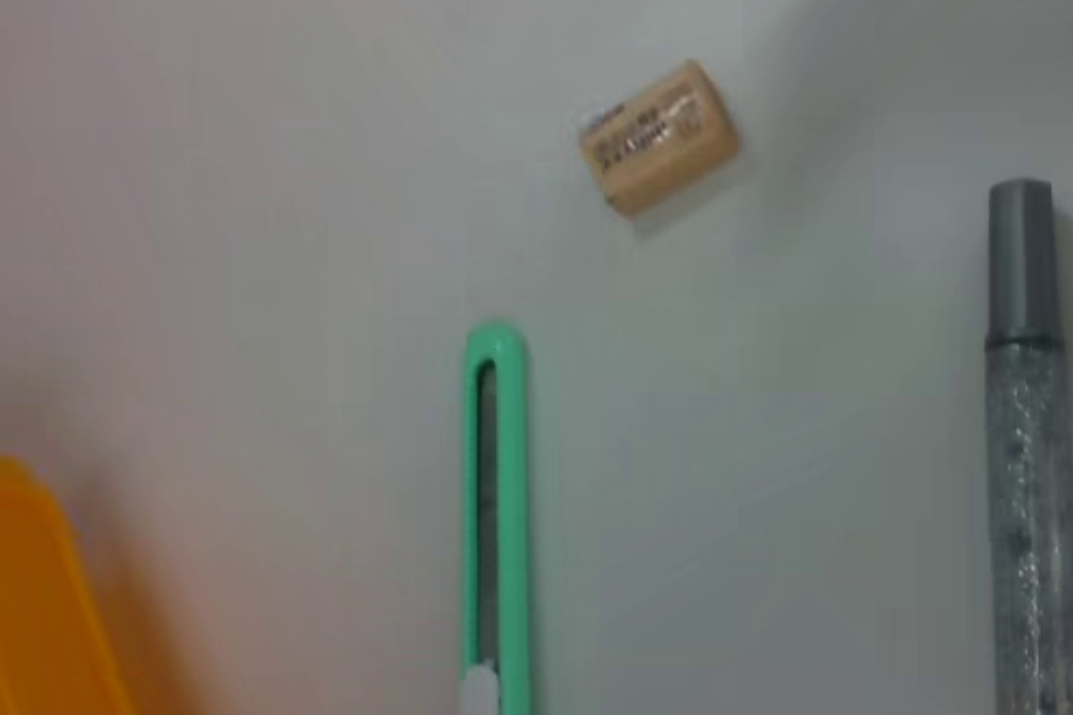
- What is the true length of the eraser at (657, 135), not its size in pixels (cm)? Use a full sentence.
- The span of the eraser at (657, 135) along its longest direction is 3.3 centimetres.
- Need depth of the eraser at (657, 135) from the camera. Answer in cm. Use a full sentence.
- The distance between the lens and the eraser at (657, 135) is 29.3 centimetres.
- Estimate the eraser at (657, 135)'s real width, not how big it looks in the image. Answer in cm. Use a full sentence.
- To grasp the eraser at (657, 135), the gripper must open about 2.3 centimetres.
